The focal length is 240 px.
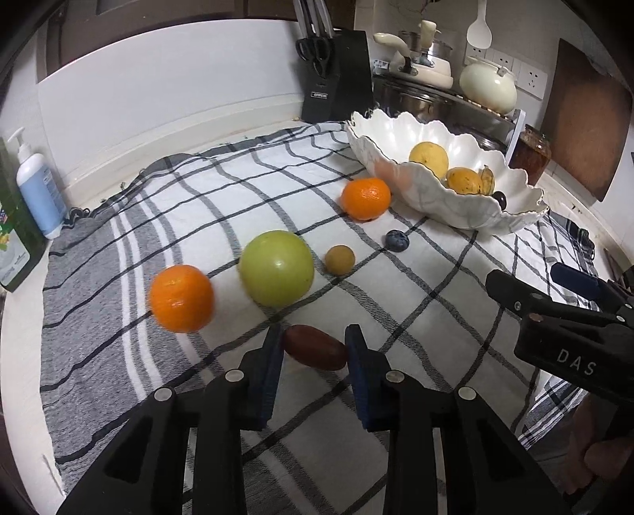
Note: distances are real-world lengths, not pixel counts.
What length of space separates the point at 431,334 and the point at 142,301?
0.729ft

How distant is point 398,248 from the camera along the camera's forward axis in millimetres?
204

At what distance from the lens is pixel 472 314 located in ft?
0.545

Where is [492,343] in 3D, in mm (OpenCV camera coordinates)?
(141, 59, 148)

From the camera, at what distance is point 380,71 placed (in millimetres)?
475

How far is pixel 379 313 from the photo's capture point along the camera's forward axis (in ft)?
0.546

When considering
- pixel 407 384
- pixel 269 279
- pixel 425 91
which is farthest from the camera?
pixel 425 91

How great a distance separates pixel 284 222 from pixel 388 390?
0.613 feet

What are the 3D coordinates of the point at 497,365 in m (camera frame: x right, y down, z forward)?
(0.139, 0.073, 0.136)

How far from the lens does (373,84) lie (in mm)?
495

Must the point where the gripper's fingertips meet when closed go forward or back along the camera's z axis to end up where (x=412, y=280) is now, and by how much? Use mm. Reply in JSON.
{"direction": "forward", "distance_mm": 57}

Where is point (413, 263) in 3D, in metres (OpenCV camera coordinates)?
(0.087, -0.005, 0.201)

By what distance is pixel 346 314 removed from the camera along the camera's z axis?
0.540 ft

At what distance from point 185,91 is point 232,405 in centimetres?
46.6

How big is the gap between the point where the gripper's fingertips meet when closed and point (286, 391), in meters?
0.039

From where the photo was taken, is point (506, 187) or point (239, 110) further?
point (239, 110)

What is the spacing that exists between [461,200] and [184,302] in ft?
0.725

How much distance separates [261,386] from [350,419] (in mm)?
76

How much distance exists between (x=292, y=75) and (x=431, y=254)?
0.488 m

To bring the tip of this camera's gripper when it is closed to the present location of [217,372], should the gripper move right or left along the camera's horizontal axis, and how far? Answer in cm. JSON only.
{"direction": "left", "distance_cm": 5.9}

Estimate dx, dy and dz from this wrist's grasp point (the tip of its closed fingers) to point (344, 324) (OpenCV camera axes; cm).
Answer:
(2.1, 0.2, 2.9)

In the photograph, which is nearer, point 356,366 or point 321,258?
point 356,366

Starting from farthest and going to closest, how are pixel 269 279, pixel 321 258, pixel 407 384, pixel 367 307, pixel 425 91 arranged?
pixel 425 91, pixel 321 258, pixel 367 307, pixel 269 279, pixel 407 384

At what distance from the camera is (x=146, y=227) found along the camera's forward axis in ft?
0.714

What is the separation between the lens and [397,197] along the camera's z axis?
252 mm

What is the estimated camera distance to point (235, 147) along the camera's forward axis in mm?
345
